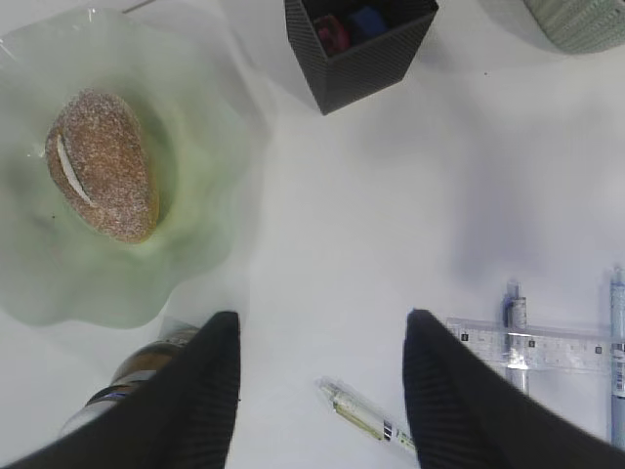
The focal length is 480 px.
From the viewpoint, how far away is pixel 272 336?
1.208ft

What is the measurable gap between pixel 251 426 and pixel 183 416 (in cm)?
31.4

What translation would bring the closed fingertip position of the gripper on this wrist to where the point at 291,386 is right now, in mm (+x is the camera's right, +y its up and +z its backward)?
(-19, -95, -244)

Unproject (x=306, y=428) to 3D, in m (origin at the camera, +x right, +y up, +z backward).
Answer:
(-0.006, -0.157, -0.362)

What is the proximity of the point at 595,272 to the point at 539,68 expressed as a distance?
0.542 ft

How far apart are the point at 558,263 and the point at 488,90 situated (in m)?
0.146

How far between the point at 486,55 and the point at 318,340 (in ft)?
0.862

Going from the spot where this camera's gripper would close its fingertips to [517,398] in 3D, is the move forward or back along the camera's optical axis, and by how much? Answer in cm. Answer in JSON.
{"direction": "back", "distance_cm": 4.0}

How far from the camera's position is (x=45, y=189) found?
1.228ft

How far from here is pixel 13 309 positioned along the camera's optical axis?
321 millimetres

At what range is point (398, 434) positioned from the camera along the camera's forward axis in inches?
13.90

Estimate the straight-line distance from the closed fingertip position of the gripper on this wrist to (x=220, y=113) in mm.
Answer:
246

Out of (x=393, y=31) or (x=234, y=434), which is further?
(x=234, y=434)

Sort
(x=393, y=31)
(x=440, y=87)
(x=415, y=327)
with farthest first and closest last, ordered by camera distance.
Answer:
(x=440, y=87) > (x=393, y=31) > (x=415, y=327)

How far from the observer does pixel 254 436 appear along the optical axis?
361 mm

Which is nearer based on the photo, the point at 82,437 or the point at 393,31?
the point at 82,437

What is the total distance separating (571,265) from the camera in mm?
373

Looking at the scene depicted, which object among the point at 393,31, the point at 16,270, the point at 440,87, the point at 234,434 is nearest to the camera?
the point at 393,31

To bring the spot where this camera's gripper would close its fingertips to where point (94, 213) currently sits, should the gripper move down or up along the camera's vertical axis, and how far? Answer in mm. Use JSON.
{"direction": "up", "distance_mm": 36}

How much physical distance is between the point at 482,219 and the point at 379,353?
0.131 metres

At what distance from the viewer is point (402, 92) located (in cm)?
38.6

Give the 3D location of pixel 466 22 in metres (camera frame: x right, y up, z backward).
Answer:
(0.123, 0.158, -0.391)

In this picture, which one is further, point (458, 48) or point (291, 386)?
point (458, 48)

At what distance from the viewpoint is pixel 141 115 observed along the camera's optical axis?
372 mm

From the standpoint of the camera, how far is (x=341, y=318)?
14.55 inches

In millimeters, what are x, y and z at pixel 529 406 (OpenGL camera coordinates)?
(35, -30, -78)

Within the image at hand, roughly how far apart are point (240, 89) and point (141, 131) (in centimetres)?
8.7
